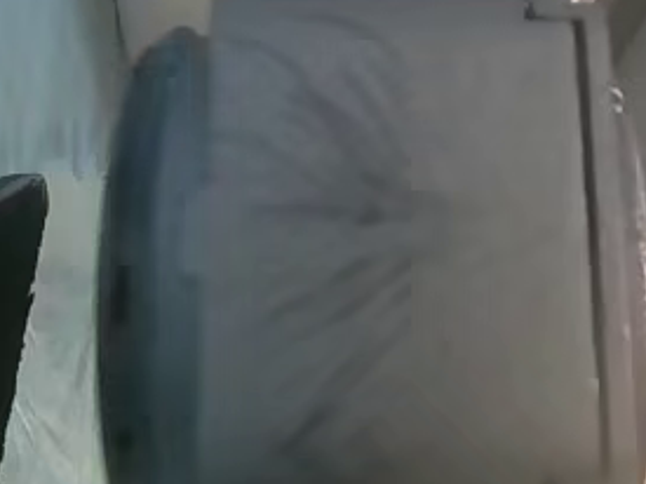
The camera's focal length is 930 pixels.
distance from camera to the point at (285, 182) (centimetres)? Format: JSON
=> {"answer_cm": 6.7}
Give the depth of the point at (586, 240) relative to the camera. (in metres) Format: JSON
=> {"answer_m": 0.068}
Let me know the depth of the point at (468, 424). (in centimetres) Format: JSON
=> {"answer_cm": 6.5}
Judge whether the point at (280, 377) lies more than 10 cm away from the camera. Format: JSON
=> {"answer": false}
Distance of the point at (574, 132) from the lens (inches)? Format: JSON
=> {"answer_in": 2.7}
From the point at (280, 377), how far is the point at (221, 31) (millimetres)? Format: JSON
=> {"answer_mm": 26}
